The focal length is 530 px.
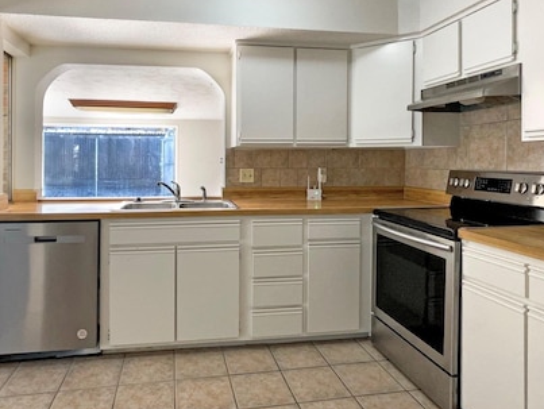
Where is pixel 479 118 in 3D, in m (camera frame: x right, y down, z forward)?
(1.24, -0.51, 3.03)

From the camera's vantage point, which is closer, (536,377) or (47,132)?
(536,377)

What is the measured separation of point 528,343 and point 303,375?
1.36m

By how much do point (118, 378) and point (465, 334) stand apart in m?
1.80

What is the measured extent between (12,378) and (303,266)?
5.45ft

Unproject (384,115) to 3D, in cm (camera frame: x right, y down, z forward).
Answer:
(72, -57, 335)

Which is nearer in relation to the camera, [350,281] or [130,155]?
[350,281]

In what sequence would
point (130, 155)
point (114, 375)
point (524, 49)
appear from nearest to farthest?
point (524, 49), point (114, 375), point (130, 155)

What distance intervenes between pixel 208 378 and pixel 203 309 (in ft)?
1.57

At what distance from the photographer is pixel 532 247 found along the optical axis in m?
1.72

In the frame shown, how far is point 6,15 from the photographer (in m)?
3.02

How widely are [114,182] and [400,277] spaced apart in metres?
7.04

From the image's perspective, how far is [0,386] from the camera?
2.80 metres

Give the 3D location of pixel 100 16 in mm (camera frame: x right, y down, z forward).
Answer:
(-948, -1048, 3049)

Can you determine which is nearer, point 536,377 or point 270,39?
point 536,377

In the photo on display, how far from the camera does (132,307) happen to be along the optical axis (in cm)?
317

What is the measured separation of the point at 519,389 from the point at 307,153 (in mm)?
2390

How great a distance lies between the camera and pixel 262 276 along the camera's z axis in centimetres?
325

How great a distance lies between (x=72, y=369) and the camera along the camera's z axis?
9.91 ft

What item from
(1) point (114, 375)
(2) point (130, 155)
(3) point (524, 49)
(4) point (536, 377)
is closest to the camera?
(4) point (536, 377)

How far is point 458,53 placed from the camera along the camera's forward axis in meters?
2.74

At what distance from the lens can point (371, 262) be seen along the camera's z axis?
330 cm

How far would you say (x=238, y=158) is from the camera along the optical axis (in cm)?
385
